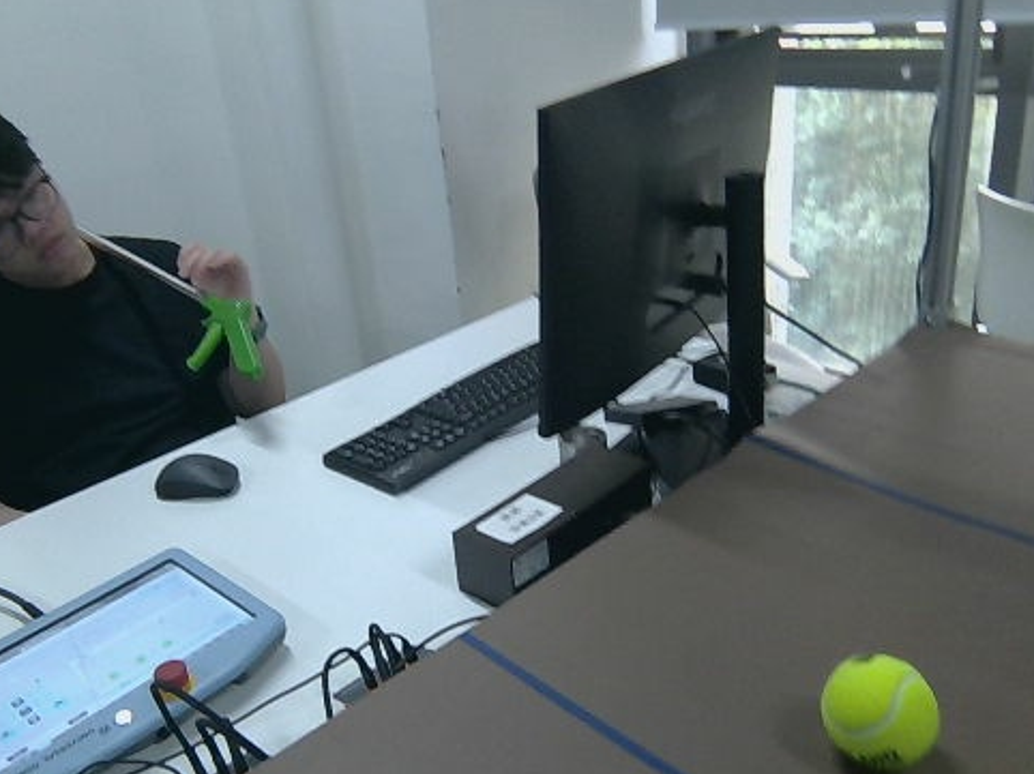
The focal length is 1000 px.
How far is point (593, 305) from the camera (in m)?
0.99
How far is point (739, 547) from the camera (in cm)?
81.6
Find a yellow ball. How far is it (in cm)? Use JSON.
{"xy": [878, 708], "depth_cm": 59.3}
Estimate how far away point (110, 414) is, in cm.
142.1
